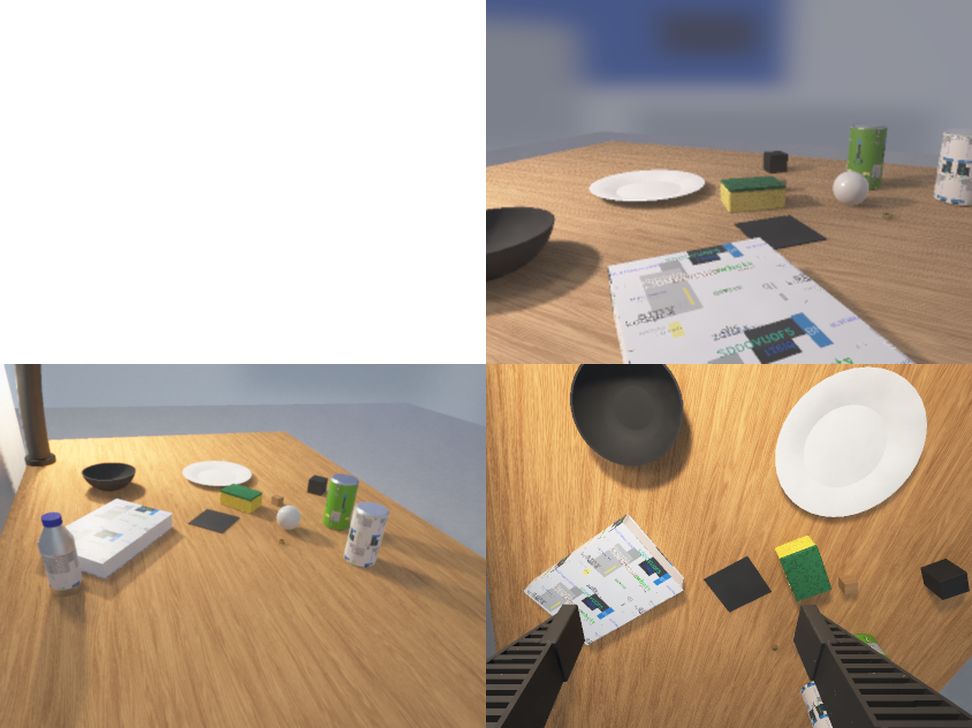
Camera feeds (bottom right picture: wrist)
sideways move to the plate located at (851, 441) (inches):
right 9.3
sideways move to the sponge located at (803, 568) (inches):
right 7.2
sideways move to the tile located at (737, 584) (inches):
right 3.4
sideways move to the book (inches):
left 5.6
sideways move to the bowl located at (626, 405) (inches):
left 3.5
